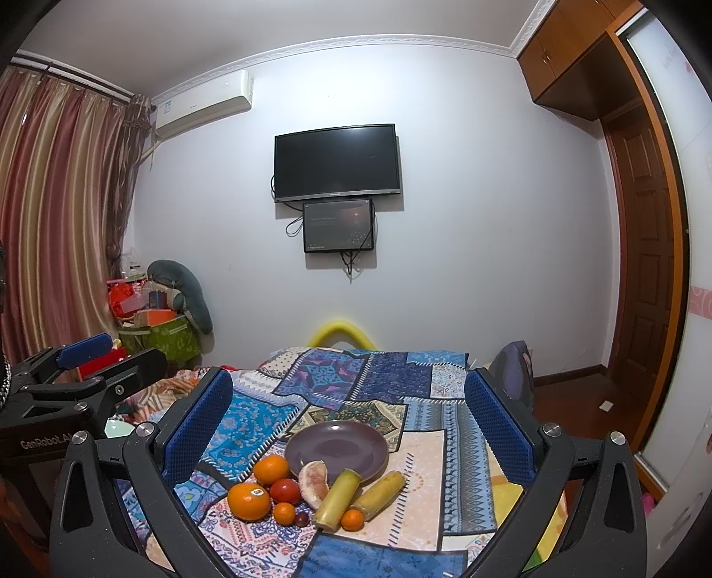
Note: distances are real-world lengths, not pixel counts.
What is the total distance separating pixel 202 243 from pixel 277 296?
65.6cm

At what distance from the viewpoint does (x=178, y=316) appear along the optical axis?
61.18 inches

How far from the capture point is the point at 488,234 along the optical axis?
1453 millimetres

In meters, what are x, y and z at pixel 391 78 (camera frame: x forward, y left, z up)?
(1.360, -0.284, 1.403)

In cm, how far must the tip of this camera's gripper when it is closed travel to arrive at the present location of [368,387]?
64.2

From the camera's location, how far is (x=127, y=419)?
705 mm

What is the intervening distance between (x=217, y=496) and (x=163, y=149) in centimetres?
236.0

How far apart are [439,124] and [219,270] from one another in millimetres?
1682

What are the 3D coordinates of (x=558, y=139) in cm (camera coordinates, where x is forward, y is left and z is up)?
(127.2, -147.5, 109.0)

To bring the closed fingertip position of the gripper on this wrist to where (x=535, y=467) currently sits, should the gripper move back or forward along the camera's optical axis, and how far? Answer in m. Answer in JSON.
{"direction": "back", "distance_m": 0.073}

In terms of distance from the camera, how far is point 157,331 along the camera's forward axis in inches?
52.50

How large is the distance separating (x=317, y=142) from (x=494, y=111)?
1.18 m

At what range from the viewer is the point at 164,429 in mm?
67

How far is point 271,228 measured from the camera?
1.60 m

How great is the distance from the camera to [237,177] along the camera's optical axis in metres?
1.58

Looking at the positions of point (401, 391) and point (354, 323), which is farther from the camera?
point (354, 323)

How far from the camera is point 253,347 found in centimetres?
172.5

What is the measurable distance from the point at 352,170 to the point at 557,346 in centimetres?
178.8

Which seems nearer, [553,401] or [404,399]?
[404,399]

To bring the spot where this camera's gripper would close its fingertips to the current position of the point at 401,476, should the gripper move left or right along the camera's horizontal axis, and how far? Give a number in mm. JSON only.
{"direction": "right", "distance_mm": 85}

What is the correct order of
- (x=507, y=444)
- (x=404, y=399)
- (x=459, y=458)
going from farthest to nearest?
(x=404, y=399)
(x=459, y=458)
(x=507, y=444)

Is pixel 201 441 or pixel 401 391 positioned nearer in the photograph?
pixel 201 441

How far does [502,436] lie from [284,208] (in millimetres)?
1661

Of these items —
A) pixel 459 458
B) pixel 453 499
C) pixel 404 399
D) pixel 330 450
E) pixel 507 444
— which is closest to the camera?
pixel 507 444

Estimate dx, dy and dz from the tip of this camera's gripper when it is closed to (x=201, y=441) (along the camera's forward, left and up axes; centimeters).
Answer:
(-5.0, 5.4, -1.7)

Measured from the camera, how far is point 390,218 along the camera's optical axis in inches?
59.53

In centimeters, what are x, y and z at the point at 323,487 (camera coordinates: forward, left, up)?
(35.7, 3.9, -30.4)
